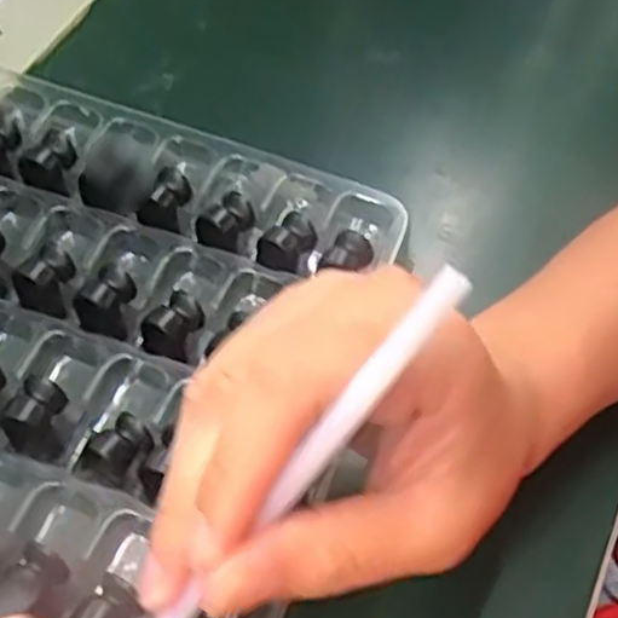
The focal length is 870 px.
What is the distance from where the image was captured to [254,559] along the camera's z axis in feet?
0.60

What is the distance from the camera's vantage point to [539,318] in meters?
0.28

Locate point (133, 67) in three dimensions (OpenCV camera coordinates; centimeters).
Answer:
(-8.1, -11.2, 40.4)

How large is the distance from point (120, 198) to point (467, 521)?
0.19 meters

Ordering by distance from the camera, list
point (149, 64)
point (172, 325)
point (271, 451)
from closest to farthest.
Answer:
point (271, 451) < point (172, 325) < point (149, 64)

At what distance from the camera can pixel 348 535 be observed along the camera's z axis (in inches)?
7.55

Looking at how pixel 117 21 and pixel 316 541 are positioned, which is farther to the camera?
pixel 117 21

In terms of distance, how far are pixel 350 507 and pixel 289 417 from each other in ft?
0.10

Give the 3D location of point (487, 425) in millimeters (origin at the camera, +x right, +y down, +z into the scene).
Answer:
(43, 28, 208)

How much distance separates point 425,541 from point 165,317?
0.13 m

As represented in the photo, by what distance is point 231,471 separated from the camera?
178 millimetres

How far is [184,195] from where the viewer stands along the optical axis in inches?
13.04

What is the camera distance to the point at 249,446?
0.18 meters

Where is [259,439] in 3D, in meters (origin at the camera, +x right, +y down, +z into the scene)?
(-0.010, 0.027, 0.177)

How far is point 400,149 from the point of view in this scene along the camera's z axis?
61.8 centimetres

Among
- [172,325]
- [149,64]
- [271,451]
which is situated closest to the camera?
[271,451]

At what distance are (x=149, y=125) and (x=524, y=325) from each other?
17.1 centimetres

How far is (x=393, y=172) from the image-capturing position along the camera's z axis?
2.110ft

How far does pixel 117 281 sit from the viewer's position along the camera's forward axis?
305 millimetres

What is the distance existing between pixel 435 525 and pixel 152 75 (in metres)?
0.27

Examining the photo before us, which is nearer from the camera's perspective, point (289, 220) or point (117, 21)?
point (289, 220)

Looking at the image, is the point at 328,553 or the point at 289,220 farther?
the point at 289,220
